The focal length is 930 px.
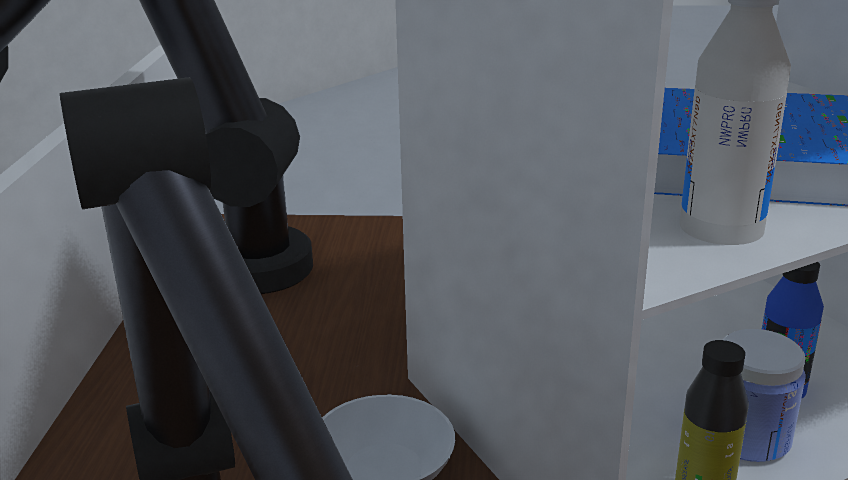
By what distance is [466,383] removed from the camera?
0.81 m

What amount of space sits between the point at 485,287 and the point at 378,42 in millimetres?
3477

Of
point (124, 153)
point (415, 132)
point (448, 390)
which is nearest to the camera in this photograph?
point (124, 153)

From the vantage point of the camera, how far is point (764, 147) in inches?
24.33

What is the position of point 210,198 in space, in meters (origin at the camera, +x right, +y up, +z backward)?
(-0.113, 0.022, -0.493)

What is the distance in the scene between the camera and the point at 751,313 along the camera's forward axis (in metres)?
1.01

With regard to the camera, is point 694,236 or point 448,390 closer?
point 694,236

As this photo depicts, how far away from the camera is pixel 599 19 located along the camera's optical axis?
0.53m

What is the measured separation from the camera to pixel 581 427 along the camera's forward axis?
0.65 metres

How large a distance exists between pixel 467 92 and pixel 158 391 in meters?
0.30

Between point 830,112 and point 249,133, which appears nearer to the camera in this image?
point 830,112

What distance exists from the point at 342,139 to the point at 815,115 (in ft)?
8.83

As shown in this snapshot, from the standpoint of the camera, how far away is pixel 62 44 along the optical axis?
304.2 centimetres

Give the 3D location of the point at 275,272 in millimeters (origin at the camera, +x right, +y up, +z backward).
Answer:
(-172, -38, -1076)

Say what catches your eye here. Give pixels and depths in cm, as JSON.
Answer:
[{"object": "bottle", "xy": [735, 127], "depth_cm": 61.1}, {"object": "jar", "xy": [770, 392], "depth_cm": 75.9}]

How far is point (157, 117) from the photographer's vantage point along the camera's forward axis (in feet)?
1.54

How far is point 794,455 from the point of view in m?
0.80

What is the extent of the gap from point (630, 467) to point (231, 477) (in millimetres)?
343
